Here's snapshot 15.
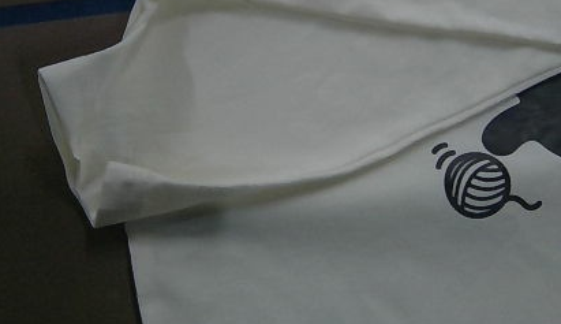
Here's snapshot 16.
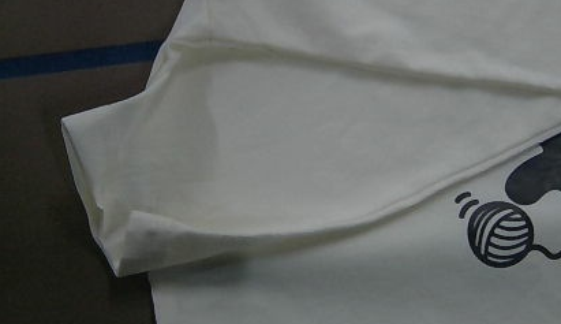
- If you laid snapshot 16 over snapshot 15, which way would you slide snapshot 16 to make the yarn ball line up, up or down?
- up
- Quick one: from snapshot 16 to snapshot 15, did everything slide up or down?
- up
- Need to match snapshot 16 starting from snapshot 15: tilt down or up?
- up
